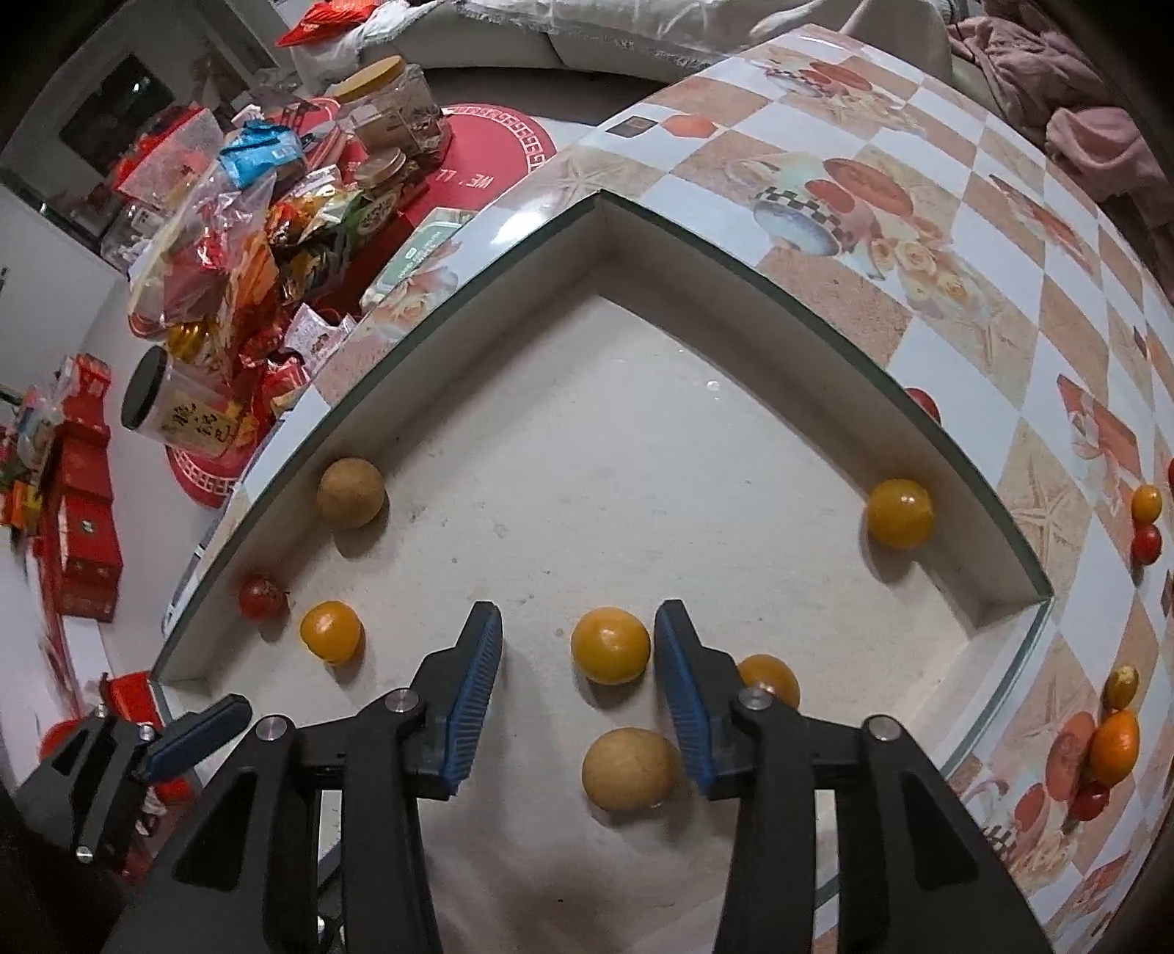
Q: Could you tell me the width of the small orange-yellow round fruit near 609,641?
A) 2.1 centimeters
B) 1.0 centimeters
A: A
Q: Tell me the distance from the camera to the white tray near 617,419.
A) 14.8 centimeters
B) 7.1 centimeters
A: A
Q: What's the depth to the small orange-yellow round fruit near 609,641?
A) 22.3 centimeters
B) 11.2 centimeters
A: B
